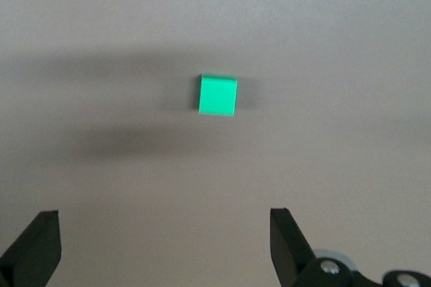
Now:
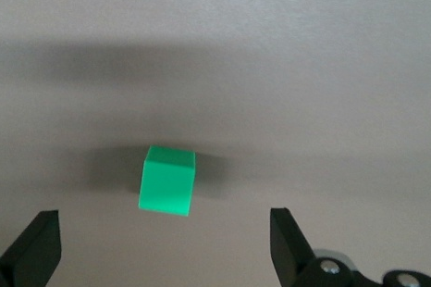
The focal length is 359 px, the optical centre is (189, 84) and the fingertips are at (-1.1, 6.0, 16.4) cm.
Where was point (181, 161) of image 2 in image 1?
[227, 78]
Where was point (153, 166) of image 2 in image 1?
[208, 82]
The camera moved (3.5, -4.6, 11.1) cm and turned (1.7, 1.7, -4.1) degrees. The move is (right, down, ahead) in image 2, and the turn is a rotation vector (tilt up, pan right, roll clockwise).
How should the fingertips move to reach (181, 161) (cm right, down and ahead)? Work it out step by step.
Same point in image 1: (227, 78)
Lens distortion: small
Corrected for the turn = (227, 78) rotated by (-1.7, -1.7, 4.1) degrees = (216, 91)
Parallax in y = 91 − 161 = -70 px
Pixels from centre = 91 − 84 = 7 px
Depth = (focal length × move down − pixels from centre × move ahead) ÷ parallax = (359 × (-4.6) − 7 × 11.1) ÷ (-70) = (-1651.4 − 77.7) ÷ (-70) = -1729.1 ÷ (-70) = 24.7 cm
Right of the camera = (x − centre x) × depth ÷ focal length = (181 − 189) × 24.7 ÷ 359 = -0.6 cm
Down from the camera = (y − centre y) × depth ÷ focal length = (161 − 84) × 24.7 ÷ 359 = 5.3 cm
Offset = (right, down, depth) − fingertips = (-0.6, 5.3, 24.7) − (-1.1, 6.0, 16.4) = (0.5, -0.7, 8.3) cm
Between the fingers? no
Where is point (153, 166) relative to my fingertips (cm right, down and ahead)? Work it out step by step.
Same point in image 1: (208, 82)
Lens distortion: small
Corrected for the turn = (208, 82) rotated by (-1.7, -1.7, 4.1) degrees = (197, 94)
Parallax in y = 94 − 166 = -72 px
Pixels from centre = 94 − 84 = 10 px
Depth = (focal length × move down − pixels from centre × move ahead) ÷ parallax = (359 × (-4.6) − 10 × 11.1) ÷ (-72) = (-1651.4 − 111) ÷ (-72) = -1762.4 ÷ (-72) = 24.5 cm
Right of the camera = (x − centre x) × depth ÷ focal length = (153 − 189) × 24.5 ÷ 359 = -2.5 cm
Down from the camera = (y − centre y) × depth ÷ focal length = (166 − 84) × 24.5 ÷ 359 = 5.6 cm
Offset = (right, down, depth) − fingertips = (-2.5, 5.6, 24.5) − (-1.1, 6.0, 16.4) = (-1.4, -0.4, 8.1) cm
Between the fingers? no
